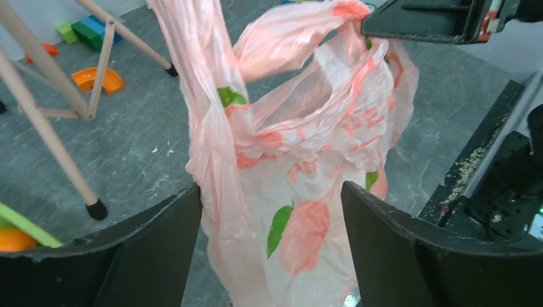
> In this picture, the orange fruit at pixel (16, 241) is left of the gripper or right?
Left.
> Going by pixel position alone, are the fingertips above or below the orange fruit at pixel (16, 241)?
Above.
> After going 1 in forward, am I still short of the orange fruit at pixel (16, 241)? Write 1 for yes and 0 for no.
1
